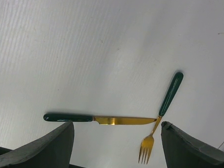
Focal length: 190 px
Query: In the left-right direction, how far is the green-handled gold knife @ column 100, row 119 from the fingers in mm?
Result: left by 32 millimetres
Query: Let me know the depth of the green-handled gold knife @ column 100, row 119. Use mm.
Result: 336 millimetres
